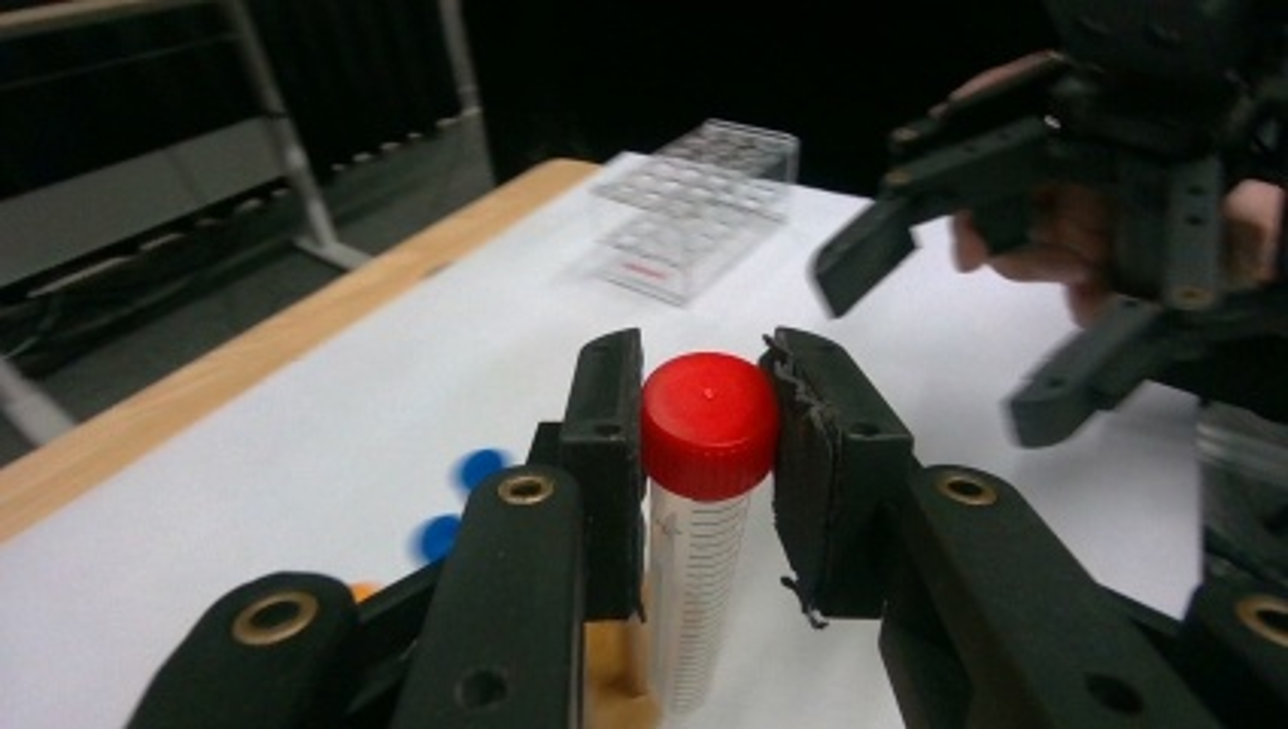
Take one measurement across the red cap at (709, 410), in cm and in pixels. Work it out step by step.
Physical size ≈ 2.2 cm
Opposite edges: (709, 353), (709, 499)
Size in pixels = 499 - 353 = 146 px
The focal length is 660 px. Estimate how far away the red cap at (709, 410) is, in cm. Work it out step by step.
Distance = focal length · physical size / size in pixels = 660 · 2.2 / 146 = 9.9 cm
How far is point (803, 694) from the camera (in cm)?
25.5
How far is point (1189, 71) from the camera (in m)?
0.181
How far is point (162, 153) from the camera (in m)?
1.464
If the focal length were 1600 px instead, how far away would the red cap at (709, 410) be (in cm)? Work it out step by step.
Distance = focal length · physical size / size in pixels = 1600 · 2.2 / 146 = 24.1 cm
